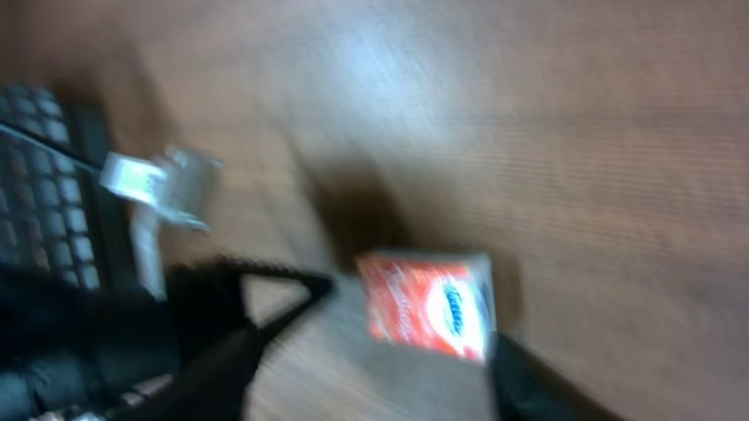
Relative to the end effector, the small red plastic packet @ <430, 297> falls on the right.
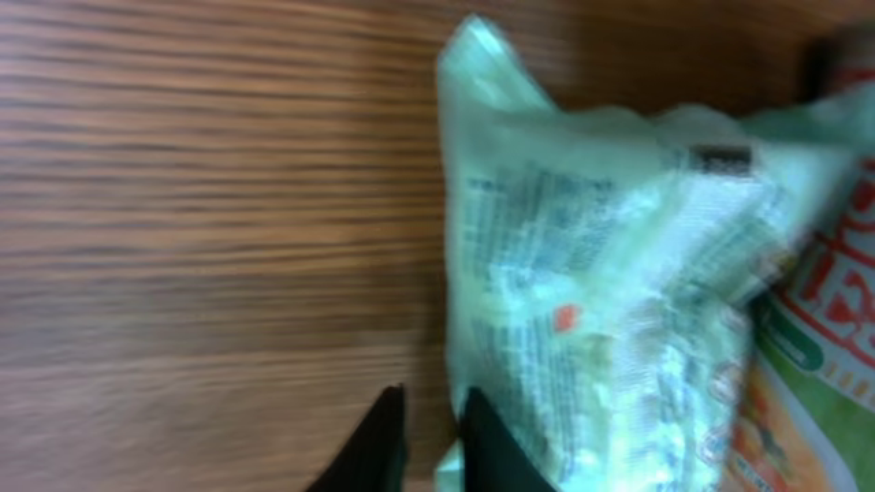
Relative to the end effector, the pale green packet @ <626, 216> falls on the right.
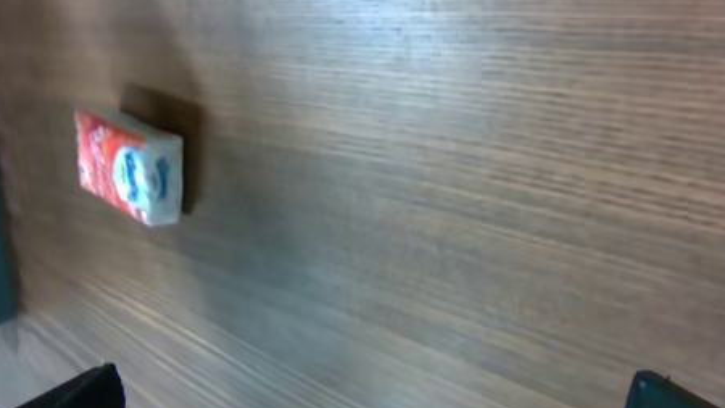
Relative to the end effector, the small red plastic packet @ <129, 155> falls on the left.
